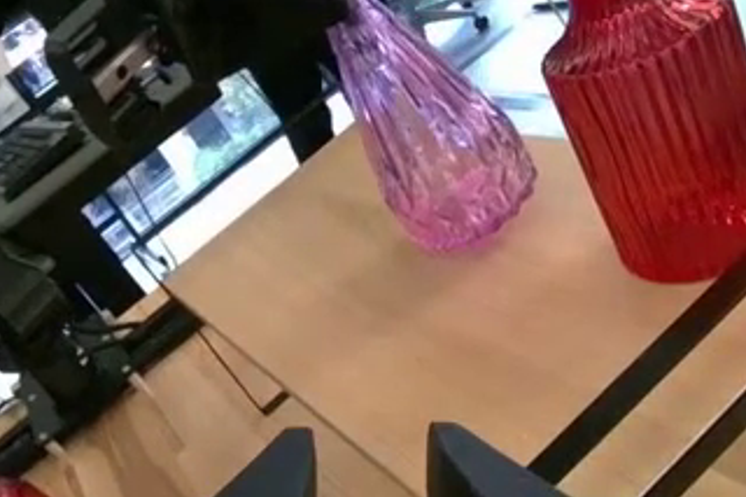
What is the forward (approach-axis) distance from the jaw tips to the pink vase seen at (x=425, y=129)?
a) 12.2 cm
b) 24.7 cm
b) 24.7 cm
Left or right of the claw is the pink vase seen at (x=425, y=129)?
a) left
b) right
b) right
